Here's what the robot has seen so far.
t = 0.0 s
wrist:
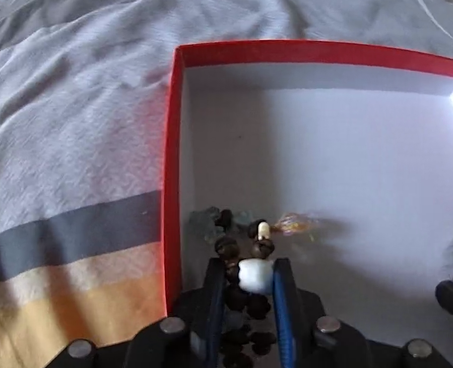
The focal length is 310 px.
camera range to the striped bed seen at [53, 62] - 17.8 cm
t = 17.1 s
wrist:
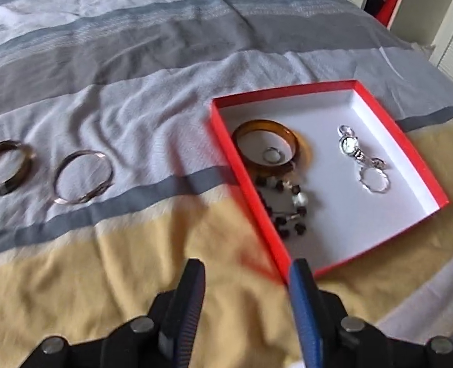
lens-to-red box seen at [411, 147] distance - 30.8 cm
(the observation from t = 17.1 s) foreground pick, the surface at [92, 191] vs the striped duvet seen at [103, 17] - the surface at [92, 191]
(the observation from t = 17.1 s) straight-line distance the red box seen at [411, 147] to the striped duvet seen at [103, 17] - 56.8 cm
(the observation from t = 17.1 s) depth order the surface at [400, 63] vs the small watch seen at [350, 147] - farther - the surface at [400, 63]
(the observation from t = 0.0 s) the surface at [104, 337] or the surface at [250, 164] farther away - the surface at [250, 164]
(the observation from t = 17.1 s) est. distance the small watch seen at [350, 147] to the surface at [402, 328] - 21.3 cm
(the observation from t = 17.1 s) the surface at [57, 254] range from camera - 23.5 cm
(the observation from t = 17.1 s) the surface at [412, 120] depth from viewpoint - 38.4 cm
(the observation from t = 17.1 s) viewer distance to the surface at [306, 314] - 8.2 cm
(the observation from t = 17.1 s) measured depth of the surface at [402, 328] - 21.3 cm
